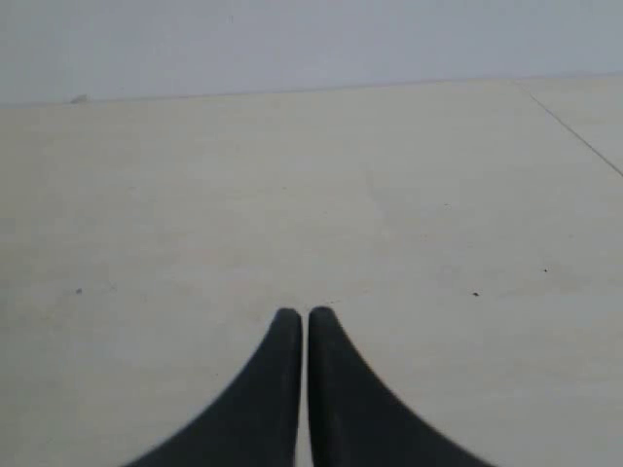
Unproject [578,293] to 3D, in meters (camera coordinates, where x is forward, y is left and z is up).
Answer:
(0.347, -0.192, -0.057)

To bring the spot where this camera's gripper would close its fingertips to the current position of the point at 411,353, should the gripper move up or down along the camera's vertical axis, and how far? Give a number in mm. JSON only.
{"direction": "down", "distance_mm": 57}

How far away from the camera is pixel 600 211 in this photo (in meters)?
0.427

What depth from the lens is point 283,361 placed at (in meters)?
0.089

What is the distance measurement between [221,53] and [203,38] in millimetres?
28

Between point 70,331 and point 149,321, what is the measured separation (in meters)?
0.051

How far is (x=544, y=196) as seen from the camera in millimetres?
447

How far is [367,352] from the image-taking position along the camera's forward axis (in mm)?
307

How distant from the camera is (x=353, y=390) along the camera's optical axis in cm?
8.0

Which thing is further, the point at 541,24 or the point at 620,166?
the point at 541,24

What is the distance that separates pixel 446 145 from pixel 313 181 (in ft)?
0.532

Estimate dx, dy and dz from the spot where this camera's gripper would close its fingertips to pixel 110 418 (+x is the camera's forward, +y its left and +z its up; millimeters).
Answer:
(153, 112, -84)

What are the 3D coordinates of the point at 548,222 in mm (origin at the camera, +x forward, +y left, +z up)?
(415, -205, -7)

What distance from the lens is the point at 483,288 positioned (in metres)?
0.352

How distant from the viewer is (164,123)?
58.4cm

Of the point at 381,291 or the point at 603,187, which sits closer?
the point at 381,291

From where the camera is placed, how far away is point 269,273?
1.205 feet

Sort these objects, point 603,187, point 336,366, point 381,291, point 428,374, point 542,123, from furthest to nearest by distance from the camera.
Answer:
point 542,123, point 603,187, point 381,291, point 428,374, point 336,366

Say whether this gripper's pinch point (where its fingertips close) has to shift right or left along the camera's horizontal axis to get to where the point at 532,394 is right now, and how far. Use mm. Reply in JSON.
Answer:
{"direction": "right", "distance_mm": 131}

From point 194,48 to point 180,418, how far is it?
0.479 metres

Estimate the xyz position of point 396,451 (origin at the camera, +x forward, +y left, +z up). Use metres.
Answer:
(0.062, -0.011, -0.031)

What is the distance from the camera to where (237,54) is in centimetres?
62.5

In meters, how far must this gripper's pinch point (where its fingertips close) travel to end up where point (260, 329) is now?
0.212

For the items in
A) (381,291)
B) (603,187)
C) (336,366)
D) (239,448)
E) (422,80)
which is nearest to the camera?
(239,448)

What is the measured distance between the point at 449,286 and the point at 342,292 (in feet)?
0.260

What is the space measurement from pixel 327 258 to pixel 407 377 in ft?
0.387

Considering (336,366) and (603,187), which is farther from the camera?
(603,187)
